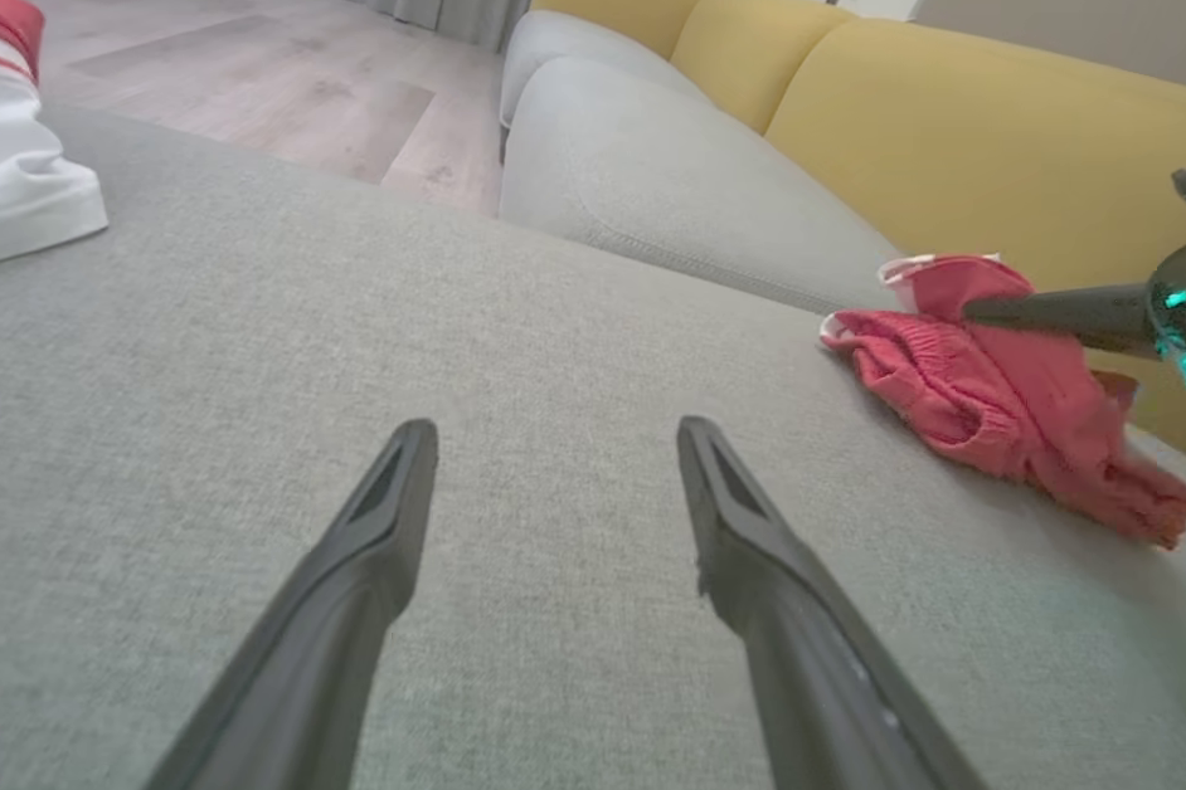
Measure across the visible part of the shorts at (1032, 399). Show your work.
Real size ≈ 7.4 cm
Endpoints: (969, 466), (1082, 348)
Size in the image = √((1082 - 969)² + (466 - 348)²) = 163 px
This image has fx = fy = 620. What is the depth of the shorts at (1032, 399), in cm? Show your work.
Depth = focal length × real size / size in the image = 620 × 7.4 / 163 = 28.1 cm
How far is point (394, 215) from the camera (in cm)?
34.6
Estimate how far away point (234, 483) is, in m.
0.170
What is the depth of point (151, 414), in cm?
17.9
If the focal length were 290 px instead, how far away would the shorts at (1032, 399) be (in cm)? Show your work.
Depth = focal length × real size / size in the image = 290 × 7.4 / 163 = 13.2 cm
